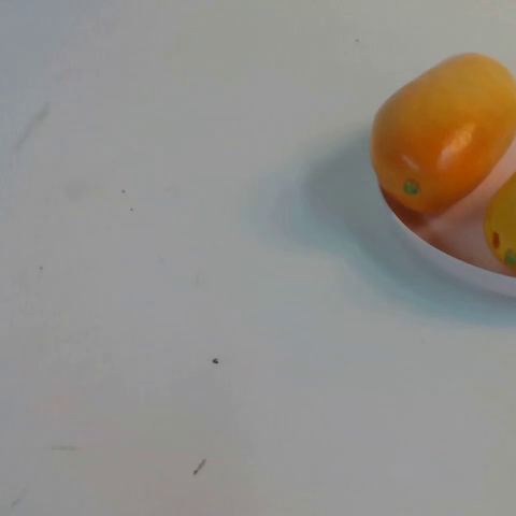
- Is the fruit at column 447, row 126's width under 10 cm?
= Yes
